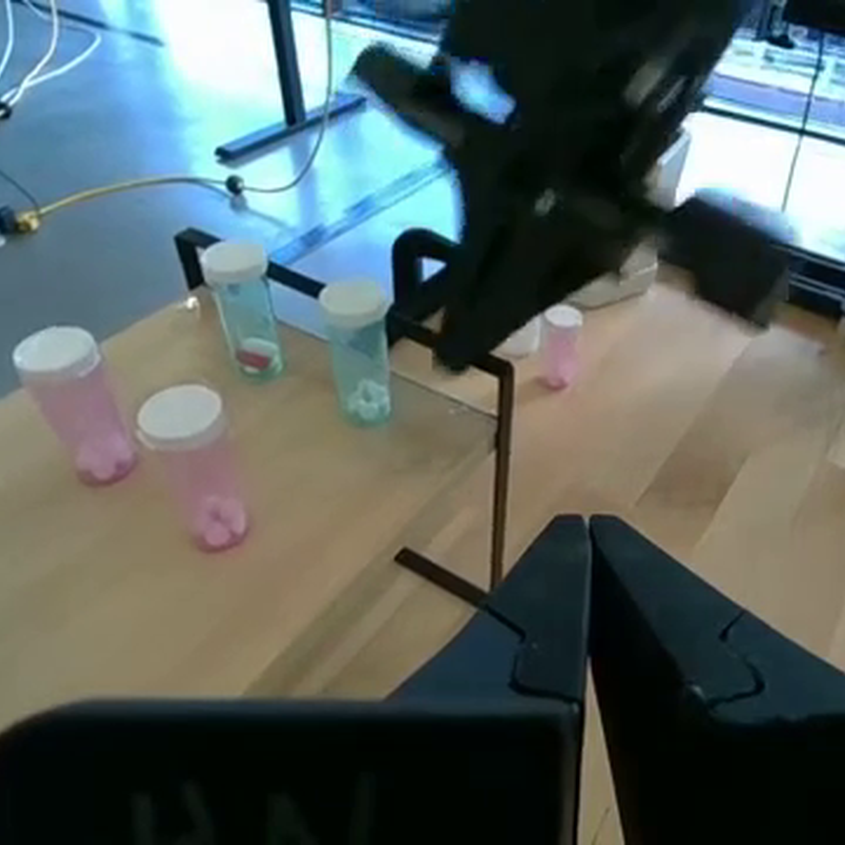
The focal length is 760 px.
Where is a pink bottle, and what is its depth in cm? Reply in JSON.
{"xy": [62, 367], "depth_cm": 27.4}
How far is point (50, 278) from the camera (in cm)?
219.6
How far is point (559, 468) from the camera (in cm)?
53.7
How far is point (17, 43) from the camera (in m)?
3.503
